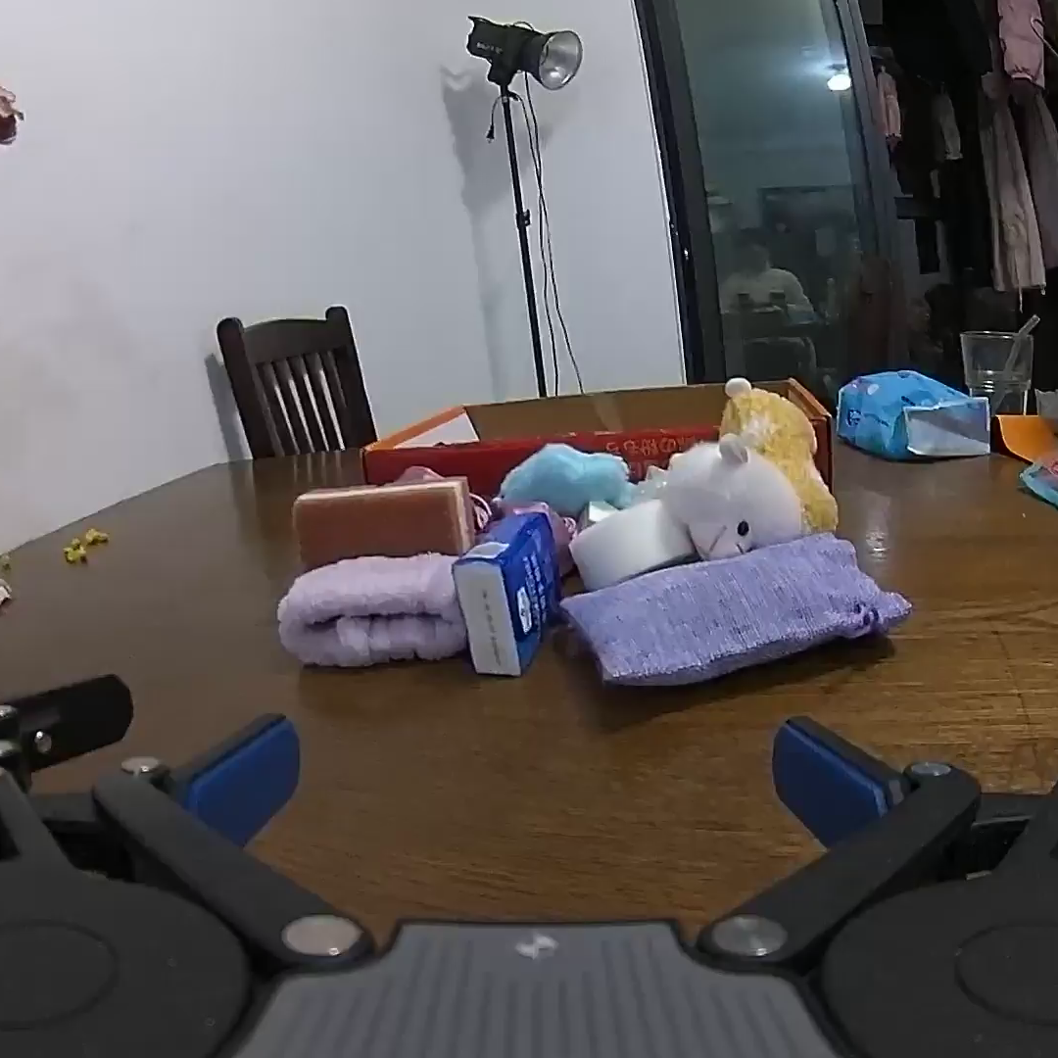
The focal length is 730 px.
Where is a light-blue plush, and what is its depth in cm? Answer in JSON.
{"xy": [561, 477], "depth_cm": 41.8}
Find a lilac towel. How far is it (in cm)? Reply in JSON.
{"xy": [686, 623], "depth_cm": 28.5}
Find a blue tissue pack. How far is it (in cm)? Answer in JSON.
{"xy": [506, 579], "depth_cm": 31.0}
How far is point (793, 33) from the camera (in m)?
1.70
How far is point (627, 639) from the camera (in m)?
0.28
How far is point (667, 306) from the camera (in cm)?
201.9
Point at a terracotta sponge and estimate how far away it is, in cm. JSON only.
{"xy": [419, 517], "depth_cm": 37.7}
